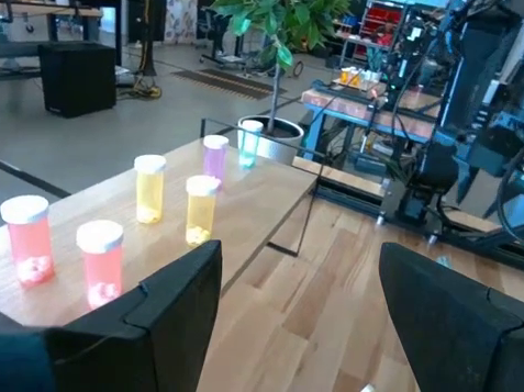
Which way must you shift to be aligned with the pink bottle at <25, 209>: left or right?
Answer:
left
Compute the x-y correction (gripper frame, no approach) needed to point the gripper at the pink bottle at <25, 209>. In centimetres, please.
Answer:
left 17.5 cm and down 3.1 cm
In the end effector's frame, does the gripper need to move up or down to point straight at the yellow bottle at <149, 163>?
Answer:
down
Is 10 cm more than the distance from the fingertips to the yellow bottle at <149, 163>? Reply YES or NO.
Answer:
NO
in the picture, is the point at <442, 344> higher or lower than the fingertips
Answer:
lower
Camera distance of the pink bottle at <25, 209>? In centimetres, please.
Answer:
23.2 cm
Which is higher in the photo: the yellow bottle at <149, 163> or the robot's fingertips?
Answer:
the yellow bottle at <149, 163>
